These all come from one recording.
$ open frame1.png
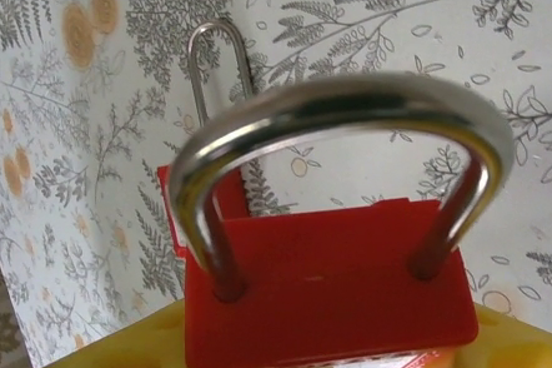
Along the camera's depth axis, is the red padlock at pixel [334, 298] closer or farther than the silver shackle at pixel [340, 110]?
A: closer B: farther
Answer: B
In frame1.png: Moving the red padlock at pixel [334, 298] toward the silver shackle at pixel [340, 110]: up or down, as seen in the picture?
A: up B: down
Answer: A
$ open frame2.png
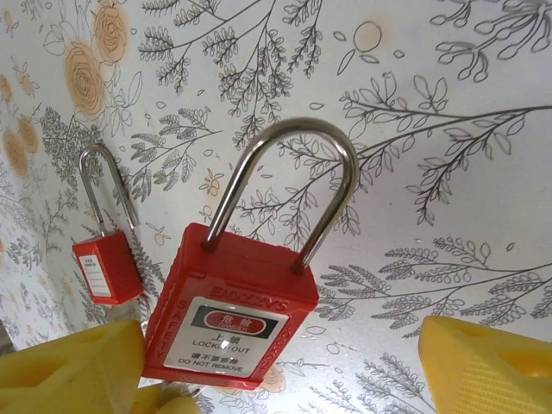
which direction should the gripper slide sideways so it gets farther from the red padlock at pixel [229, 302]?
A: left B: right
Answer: B
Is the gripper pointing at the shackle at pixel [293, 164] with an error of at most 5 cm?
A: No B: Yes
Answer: B
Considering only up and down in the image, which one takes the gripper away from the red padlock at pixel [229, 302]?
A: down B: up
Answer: A
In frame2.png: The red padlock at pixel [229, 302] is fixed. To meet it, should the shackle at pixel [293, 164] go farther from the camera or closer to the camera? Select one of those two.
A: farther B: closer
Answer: B
